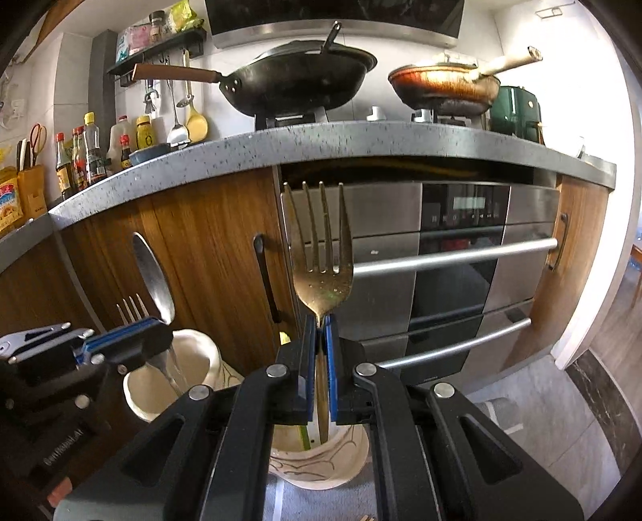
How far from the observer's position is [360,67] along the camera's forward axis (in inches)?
16.22

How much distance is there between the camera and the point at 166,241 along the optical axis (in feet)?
1.08

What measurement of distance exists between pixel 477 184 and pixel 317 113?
0.37 m

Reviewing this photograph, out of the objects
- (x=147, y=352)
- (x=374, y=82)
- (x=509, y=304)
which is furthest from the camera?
(x=374, y=82)

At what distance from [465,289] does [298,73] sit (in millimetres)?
531

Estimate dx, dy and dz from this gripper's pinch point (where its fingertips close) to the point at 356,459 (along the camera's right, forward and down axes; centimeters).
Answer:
(3.5, 4.8, 15.1)

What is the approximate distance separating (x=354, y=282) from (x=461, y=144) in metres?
0.27

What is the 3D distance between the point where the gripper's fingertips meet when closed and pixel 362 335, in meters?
0.34

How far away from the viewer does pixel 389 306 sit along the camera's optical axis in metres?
0.42

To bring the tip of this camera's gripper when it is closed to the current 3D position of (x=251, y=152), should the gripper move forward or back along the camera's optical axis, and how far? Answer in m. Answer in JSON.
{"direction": "forward", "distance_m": 0.131}

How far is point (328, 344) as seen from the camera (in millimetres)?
97

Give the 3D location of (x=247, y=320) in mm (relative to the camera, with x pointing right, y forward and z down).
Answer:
(-123, 408, 101)

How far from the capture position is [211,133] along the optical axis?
73.7 cm

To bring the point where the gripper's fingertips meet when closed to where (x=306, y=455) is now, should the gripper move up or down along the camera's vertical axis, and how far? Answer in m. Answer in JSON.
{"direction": "down", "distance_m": 0.082}

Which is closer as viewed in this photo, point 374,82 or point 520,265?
point 520,265

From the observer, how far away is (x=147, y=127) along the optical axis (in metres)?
0.64

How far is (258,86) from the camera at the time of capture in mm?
386

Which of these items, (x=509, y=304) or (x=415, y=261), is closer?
(x=415, y=261)

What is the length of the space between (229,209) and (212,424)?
0.30m

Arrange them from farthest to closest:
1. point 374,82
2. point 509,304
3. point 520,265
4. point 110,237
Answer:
point 374,82
point 509,304
point 520,265
point 110,237

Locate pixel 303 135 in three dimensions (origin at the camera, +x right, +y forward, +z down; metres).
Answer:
(-0.017, 0.257, -0.146)

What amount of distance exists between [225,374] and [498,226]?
1.552ft

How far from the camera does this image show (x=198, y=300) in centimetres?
38.2

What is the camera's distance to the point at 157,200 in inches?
11.73

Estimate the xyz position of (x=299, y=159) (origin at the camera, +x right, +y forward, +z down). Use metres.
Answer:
(-0.021, 0.270, -0.121)

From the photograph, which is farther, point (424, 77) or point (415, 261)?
point (424, 77)

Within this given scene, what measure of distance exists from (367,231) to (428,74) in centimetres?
43.2
